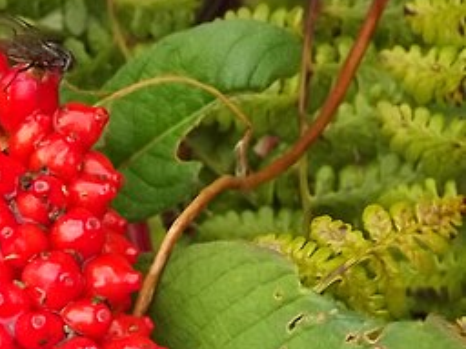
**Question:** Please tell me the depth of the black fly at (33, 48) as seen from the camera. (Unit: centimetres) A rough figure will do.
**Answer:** 33

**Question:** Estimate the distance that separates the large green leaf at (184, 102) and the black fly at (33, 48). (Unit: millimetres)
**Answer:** 29

